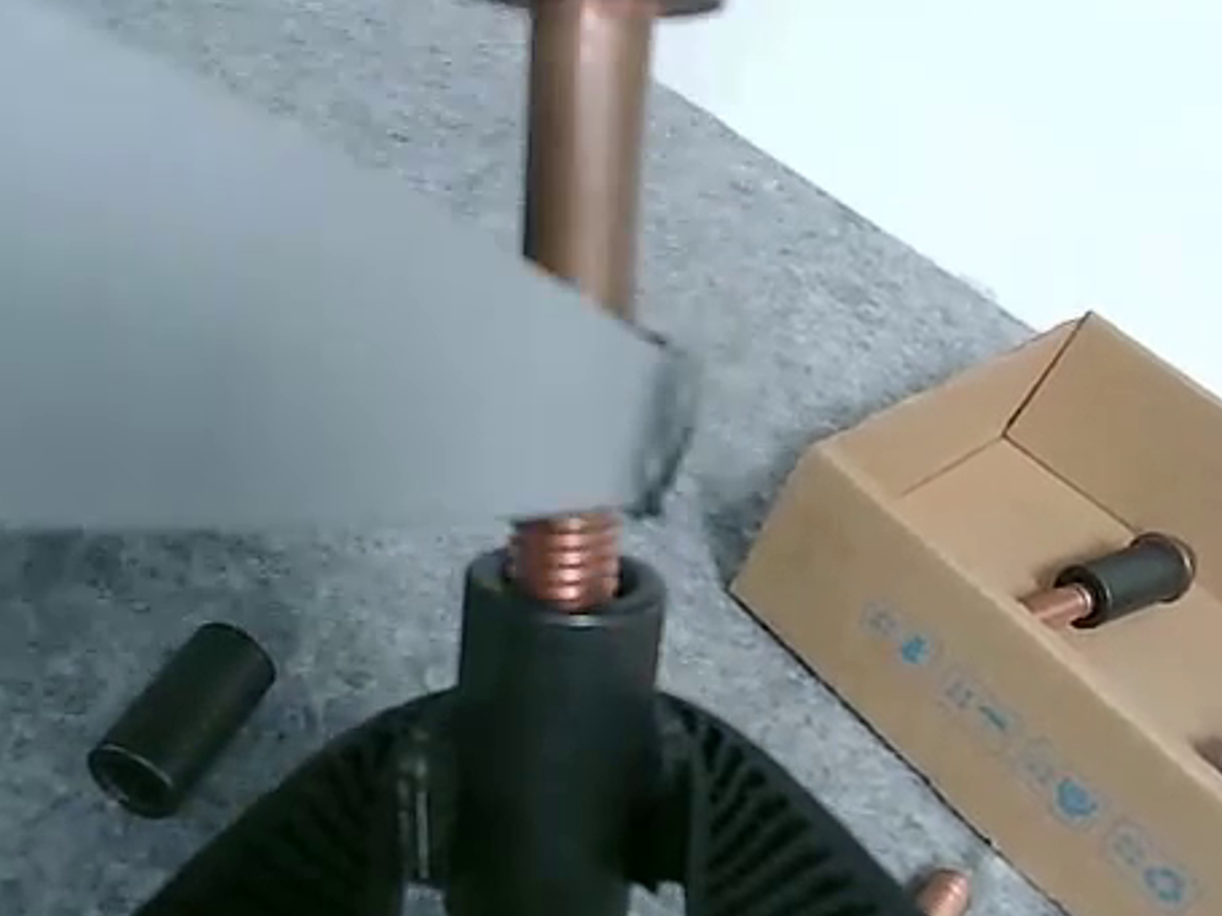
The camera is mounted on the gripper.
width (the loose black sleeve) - 0.7 inches.
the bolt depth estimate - 3.7 inches.
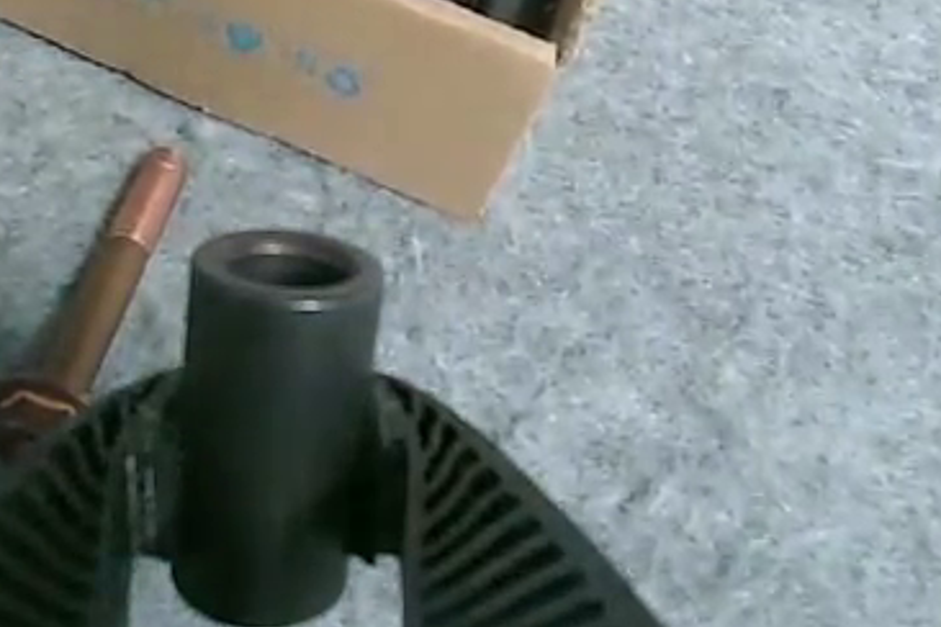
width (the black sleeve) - 0.8 inches.
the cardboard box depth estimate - 9.3 inches.
